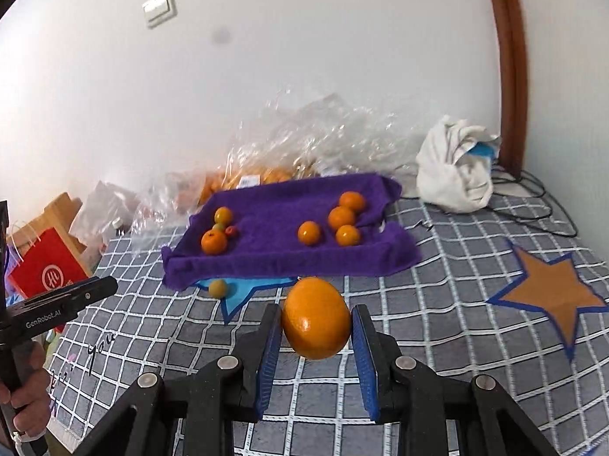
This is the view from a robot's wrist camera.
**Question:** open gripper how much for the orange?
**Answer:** Approx. 2.9cm.

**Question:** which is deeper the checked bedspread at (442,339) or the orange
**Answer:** The checked bedspread.

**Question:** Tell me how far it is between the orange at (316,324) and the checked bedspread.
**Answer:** Approx. 19.0cm.

